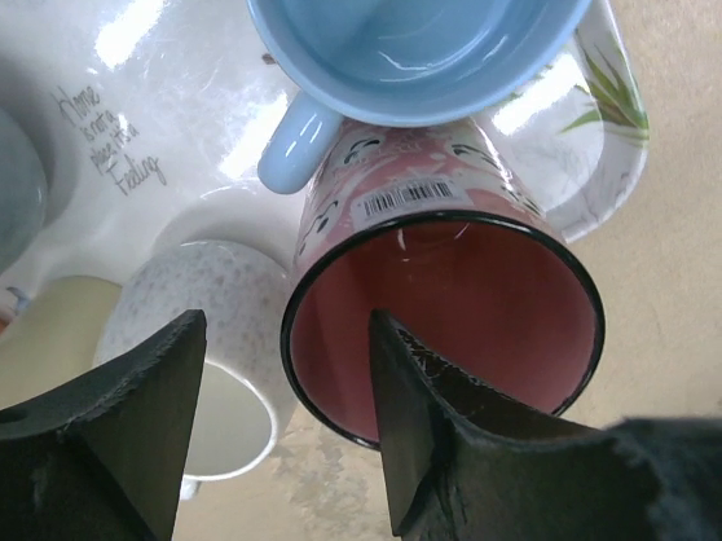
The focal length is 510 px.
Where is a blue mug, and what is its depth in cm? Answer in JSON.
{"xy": [401, 22], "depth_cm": 20.2}
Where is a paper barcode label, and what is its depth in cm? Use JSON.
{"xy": [432, 192], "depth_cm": 12.7}
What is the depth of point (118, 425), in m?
0.08
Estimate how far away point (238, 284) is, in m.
0.21
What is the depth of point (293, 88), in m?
0.22
